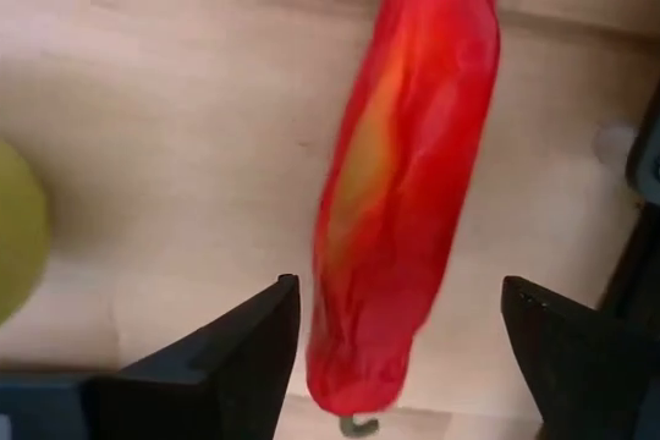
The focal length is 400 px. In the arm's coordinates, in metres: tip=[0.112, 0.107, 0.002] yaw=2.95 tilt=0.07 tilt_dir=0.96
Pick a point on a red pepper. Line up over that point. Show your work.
Red pepper: pixel (391, 207)
Spot straight below the gripper: (407, 290)
Offset right in the image ≈ -0.005 m
Offset up in the image ≈ 0.029 m
Image right, in the arm's axes = (cos(yaw), sin(yaw)) = (cos(2.95), sin(2.95)) = (-0.982, 0.190)
Image up, in the arm's axes = (-sin(yaw), cos(yaw)) = (-0.190, -0.982)
Move = offset right × image right + offset up × image up = -0.005 × (-0.982, 0.190) + 0.029 × (-0.190, -0.982) = (-0.001, -0.029) m
Goal = tip + move = (0.112, 0.107) + (-0.001, -0.029) = (0.111, 0.078) m
Length of the move = √((-0.001)² + (-0.029)²) = 0.029 m
Lined up to begin with (within 0.02 m)? 0.029 ≥ 0.02, so no
